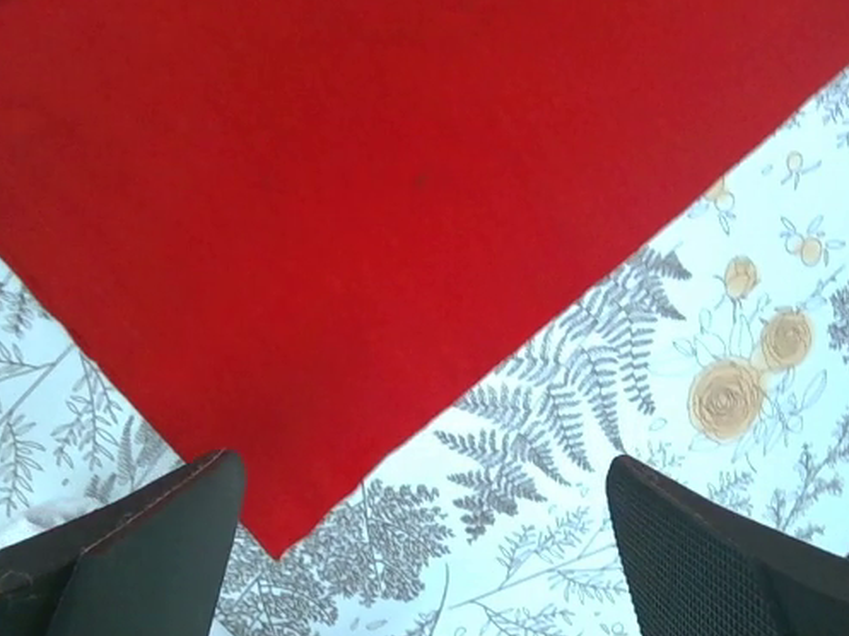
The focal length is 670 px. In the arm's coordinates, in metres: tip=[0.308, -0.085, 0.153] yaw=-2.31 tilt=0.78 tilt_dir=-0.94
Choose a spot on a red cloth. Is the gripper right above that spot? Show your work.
Red cloth: at (296, 194)
Where the gripper would land: (360, 393)
Error right in the image ≈ -0.026 m
Error up in the image ≈ 0.080 m
Image right, in the arm's axes = (cos(yaw), sin(yaw)) = (cos(-2.31), sin(-2.31)) = (-0.674, -0.739)
Image up, in the arm's axes = (-sin(yaw), cos(yaw)) = (0.739, -0.674)
Move = error right * image right + error up * image up = -0.026 * (-0.674, -0.739) + 0.080 * (0.739, -0.674) = (0.077, -0.035) m
Goal = tip + move = (0.308, -0.085) + (0.077, -0.035) = (0.385, -0.120) m
Length of the move = sqrt(0.077^2 + (-0.035)^2) = 0.085 m
Lined up (within 0.02 m)? 0.085 >= 0.02, so no
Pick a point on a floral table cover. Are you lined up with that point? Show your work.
Floral table cover: at (783, 354)
Where the gripper would land: (360, 393)
Error right in the image ≈ 0.201 m
Error up in the image ≈ 0.015 m
Image right, in the arm's axes = (cos(yaw), sin(yaw)) = (cos(-2.31), sin(-2.31)) = (-0.674, -0.739)
Image up, in the arm's axes = (-sin(yaw), cos(yaw)) = (0.739, -0.674)
Move = error right * image right + error up * image up = 0.201 * (-0.674, -0.739) + 0.015 * (0.739, -0.674) = (-0.124, -0.159) m
Goal = tip + move = (0.308, -0.085) + (-0.124, -0.159) = (0.184, -0.244) m
Length of the move = sqrt((-0.124)^2 + (-0.159)^2) = 0.202 m
Lined up (within 0.02 m)? 0.202 >= 0.02, so no
